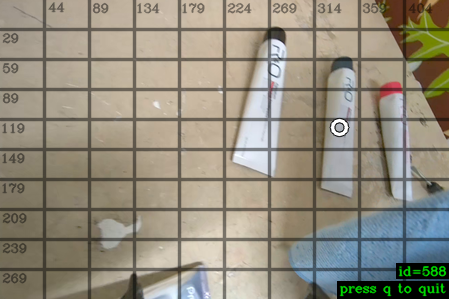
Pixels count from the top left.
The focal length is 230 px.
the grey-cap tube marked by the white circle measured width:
3.8 centimetres
